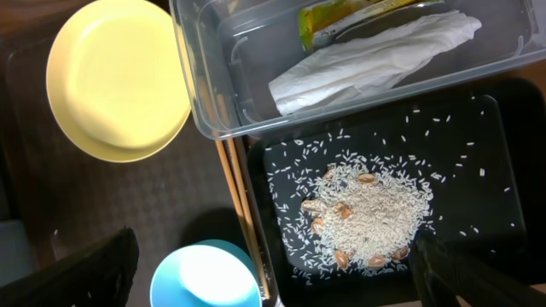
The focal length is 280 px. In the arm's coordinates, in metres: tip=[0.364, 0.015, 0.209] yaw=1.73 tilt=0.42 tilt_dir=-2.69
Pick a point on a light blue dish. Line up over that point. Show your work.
Light blue dish: pixel (206, 274)
Where the gripper would land: (296, 178)
Error right in the picture ≈ -0.107 m
Error up in the picture ≈ -0.117 m
Picture right, in the arm's axes = (cos(yaw), sin(yaw)) = (cos(1.73), sin(1.73)) = (-0.159, 0.987)
Picture up, in the arm's axes = (-sin(yaw), cos(yaw)) = (-0.987, -0.159)
Move = error right · picture right + error up · picture up = -0.107 · (-0.159, 0.987) + (-0.117) · (-0.987, -0.159) = (0.132, -0.087) m
Goal = tip + move = (0.364, 0.015) + (0.132, -0.087) = (0.496, -0.072) m
Length of the move = √(0.132² + (-0.087)²) = 0.158 m
Already lined up (within 0.02 m)? 0.158 ≥ 0.02, so no
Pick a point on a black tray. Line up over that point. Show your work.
Black tray: pixel (473, 203)
Where the gripper would land: (296, 178)
Error right in the picture ≈ 0.183 m
Error up in the picture ≈ -0.022 m
Picture right, in the arm's axes = (cos(yaw), sin(yaw)) = (cos(1.73), sin(1.73)) = (-0.159, 0.987)
Picture up, in the arm's axes = (-sin(yaw), cos(yaw)) = (-0.987, -0.159)
Move = error right · picture right + error up · picture up = 0.183 · (-0.159, 0.987) + (-0.022) · (-0.987, -0.159) = (-0.007, 0.184) m
Goal = tip + move = (0.364, 0.015) + (-0.007, 0.184) = (0.357, 0.199) m
Length of the move = √((-0.007)² + 0.184²) = 0.184 m
Already lined up (within 0.02 m)? 0.184 ≥ 0.02, so no
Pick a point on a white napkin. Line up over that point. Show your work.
White napkin: pixel (353, 69)
Where the gripper would land: (296, 178)
Error right in the picture ≈ 0.055 m
Error up in the picture ≈ 0.111 m
Picture right, in the arm's axes = (cos(yaw), sin(yaw)) = (cos(1.73), sin(1.73)) = (-0.159, 0.987)
Picture up, in the arm's axes = (-sin(yaw), cos(yaw)) = (-0.987, -0.159)
Move = error right · picture right + error up · picture up = 0.055 · (-0.159, 0.987) + 0.111 · (-0.987, -0.159) = (-0.118, 0.037) m
Goal = tip + move = (0.364, 0.015) + (-0.118, 0.037) = (0.246, 0.052) m
Length of the move = √((-0.118)² + 0.037²) = 0.124 m
Already lined up (within 0.02 m)? 0.124 ≥ 0.02, so no
